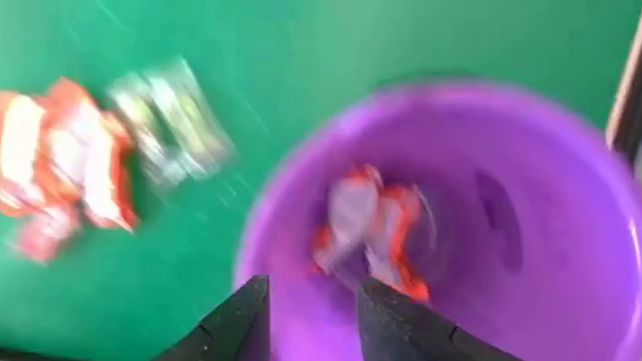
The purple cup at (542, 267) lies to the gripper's right.
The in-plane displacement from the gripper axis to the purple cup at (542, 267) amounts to 12.6 cm to the right and 3.5 cm down.
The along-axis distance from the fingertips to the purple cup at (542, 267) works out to 8.8 cm.
